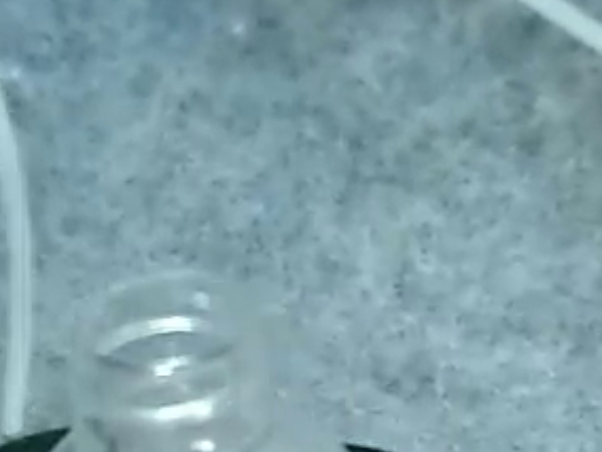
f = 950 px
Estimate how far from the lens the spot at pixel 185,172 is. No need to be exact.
15 centimeters
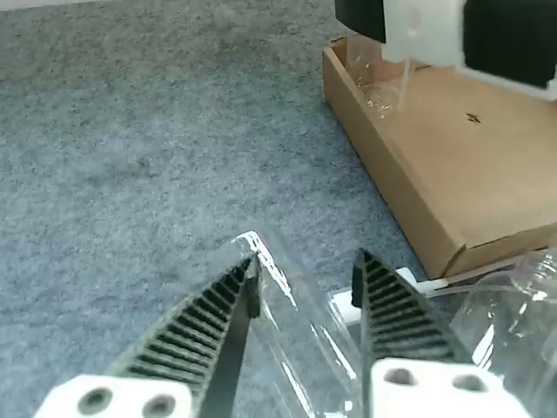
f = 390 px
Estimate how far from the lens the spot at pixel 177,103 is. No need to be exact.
29 centimeters
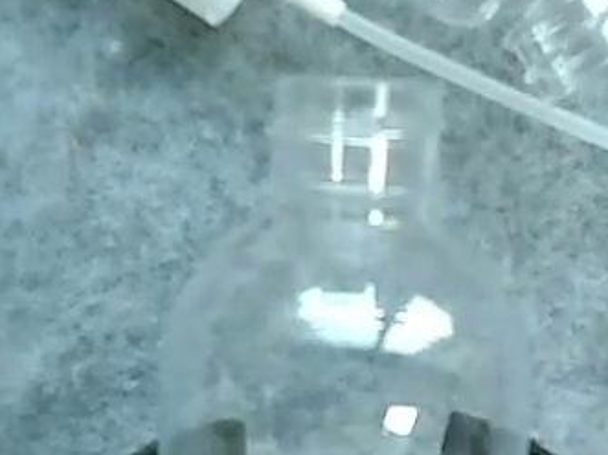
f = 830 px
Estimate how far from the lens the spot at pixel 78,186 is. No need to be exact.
14 centimeters
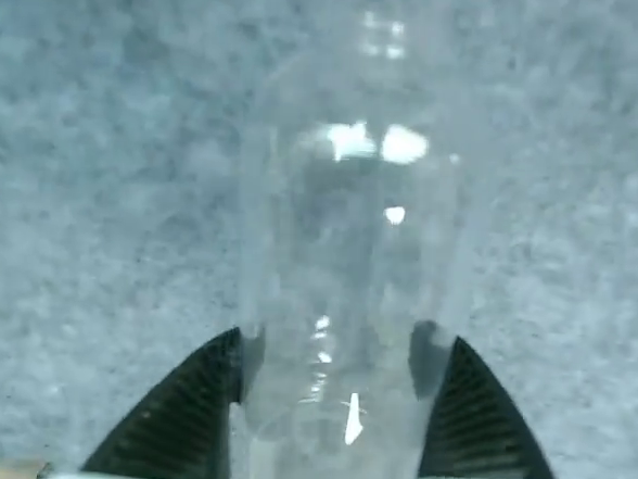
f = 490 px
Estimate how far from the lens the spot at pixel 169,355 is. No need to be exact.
14 centimeters
